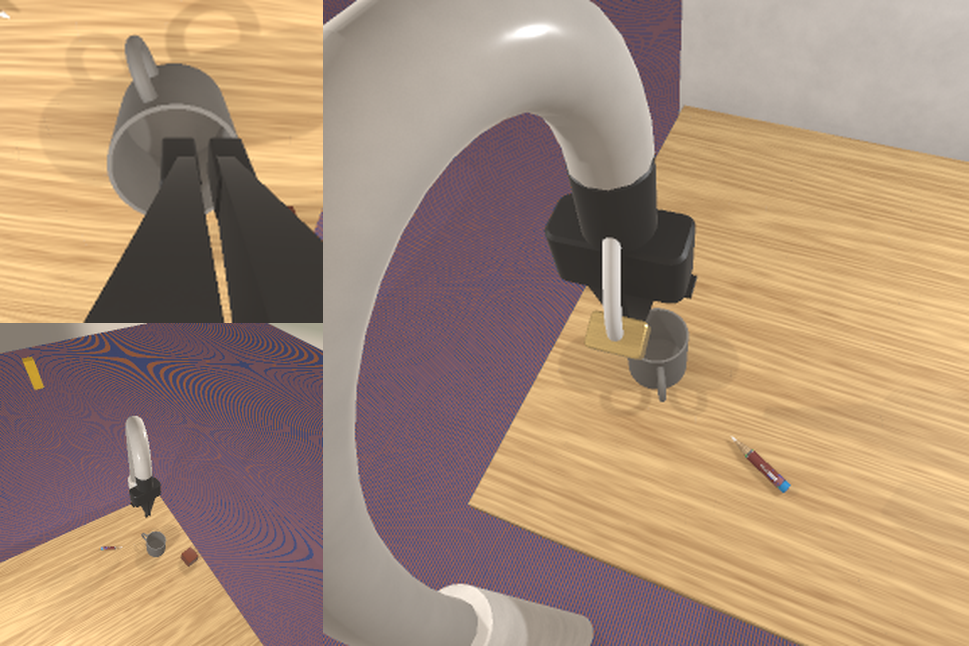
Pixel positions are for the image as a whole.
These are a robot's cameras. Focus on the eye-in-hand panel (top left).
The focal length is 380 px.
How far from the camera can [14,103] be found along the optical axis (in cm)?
30.6

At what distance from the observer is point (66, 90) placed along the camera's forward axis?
299mm

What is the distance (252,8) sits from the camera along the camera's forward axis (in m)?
0.262

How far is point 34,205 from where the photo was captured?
1.185 feet

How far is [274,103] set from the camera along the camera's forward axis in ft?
0.993

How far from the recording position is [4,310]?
46.0 centimetres

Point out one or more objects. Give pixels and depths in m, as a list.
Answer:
- mug (149, 131): 0.313 m

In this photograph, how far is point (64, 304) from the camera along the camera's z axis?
44.3cm
